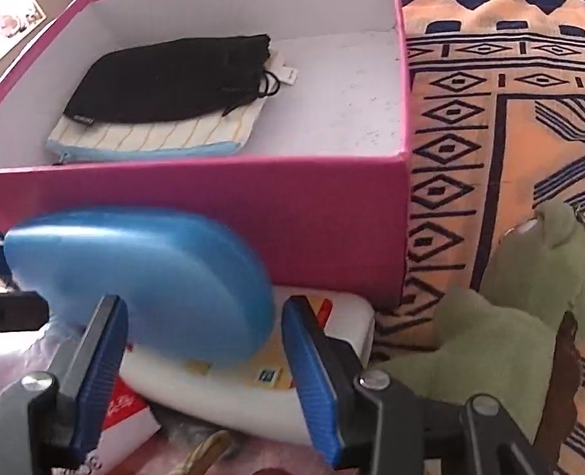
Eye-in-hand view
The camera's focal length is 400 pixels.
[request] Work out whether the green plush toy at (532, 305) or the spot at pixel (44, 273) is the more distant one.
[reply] the spot at pixel (44, 273)
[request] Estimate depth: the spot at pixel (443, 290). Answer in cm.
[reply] 18.7 cm
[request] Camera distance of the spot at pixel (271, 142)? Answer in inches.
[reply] 10.3 in
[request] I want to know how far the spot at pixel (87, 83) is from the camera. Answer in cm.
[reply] 30.5 cm
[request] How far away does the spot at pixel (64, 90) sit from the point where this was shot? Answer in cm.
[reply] 29.8 cm
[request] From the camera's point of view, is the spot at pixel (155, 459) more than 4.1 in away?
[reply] yes
